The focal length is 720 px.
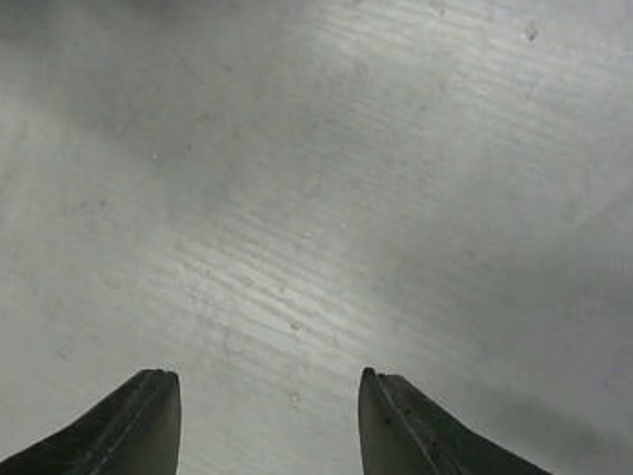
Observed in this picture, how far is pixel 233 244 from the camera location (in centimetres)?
24.4

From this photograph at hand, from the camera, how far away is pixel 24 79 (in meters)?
0.27

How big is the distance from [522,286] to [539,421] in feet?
0.14

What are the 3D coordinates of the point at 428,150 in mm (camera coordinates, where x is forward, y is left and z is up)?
(224, -34, 26)

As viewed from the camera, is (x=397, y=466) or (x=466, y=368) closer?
(x=397, y=466)

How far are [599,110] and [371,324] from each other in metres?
0.09

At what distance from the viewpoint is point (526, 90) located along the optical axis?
215 millimetres

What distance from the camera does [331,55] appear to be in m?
0.23

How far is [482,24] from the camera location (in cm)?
21.7

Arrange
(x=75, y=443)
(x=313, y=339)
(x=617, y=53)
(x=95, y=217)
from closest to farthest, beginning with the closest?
(x=75, y=443)
(x=617, y=53)
(x=313, y=339)
(x=95, y=217)

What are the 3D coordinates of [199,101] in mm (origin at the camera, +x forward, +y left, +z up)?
(245, 40, 46)

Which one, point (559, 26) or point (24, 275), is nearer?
point (559, 26)

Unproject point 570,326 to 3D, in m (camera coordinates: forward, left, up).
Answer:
(0.214, -0.074, -0.026)

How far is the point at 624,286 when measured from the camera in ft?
0.69

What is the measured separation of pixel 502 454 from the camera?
96mm

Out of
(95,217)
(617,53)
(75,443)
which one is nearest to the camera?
(75,443)

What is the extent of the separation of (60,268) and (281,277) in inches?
3.48

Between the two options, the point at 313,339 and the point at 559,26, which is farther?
the point at 313,339

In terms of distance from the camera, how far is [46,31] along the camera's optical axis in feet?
0.86

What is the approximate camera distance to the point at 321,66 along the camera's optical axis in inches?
9.14

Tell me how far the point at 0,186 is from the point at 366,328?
0.15 metres

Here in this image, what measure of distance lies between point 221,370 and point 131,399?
0.13 meters

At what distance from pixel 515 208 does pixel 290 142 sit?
74 mm
